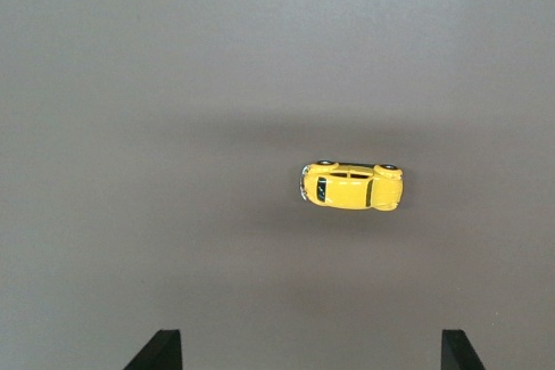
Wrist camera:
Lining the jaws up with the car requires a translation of 1.8 cm right and 2.2 cm up.
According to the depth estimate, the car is 45.2 cm from the camera.
